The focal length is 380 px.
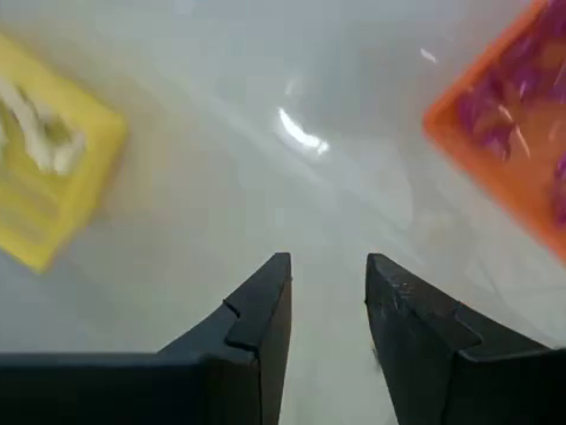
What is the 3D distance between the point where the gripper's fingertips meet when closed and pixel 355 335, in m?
0.199

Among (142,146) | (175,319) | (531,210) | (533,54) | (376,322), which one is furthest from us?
(175,319)

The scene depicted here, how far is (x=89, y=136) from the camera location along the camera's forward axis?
21.8 centimetres

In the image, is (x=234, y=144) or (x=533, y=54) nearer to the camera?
(x=533, y=54)

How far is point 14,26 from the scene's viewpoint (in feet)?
0.865

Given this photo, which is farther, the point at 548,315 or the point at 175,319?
the point at 175,319

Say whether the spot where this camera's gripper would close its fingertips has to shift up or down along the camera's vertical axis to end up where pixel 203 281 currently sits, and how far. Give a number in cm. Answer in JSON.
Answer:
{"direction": "down", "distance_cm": 3.5}

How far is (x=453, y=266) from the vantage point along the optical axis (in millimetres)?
255

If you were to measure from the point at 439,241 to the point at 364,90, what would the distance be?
4.31 inches

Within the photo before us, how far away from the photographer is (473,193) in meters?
0.235

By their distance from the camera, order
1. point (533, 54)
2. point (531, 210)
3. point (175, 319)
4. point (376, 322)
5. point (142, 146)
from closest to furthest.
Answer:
point (376, 322) < point (533, 54) < point (531, 210) < point (142, 146) < point (175, 319)

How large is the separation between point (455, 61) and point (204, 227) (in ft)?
0.639

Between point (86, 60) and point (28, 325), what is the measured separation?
0.824 feet

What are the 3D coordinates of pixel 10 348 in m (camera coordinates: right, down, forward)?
(-0.263, 0.132, 0.382)

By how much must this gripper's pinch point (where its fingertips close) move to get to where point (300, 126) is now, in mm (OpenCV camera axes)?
(-5, -72, 135)

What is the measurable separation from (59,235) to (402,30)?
0.788 feet

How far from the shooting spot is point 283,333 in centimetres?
8.2

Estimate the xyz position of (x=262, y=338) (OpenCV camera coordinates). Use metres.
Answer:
(-0.003, 0.020, 0.063)

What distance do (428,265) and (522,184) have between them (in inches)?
3.04

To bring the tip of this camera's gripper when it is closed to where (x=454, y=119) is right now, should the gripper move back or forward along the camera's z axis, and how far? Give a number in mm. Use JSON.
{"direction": "forward", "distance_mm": 108}

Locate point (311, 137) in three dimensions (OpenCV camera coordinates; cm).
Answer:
(1.8, -4.7, 24.4)

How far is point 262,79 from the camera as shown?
0.239 m

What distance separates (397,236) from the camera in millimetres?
255

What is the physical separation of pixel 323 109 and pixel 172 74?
0.327ft

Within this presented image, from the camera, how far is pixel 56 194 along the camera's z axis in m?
0.294

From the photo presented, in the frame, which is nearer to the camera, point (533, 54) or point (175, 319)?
point (533, 54)

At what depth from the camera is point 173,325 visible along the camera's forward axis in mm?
323
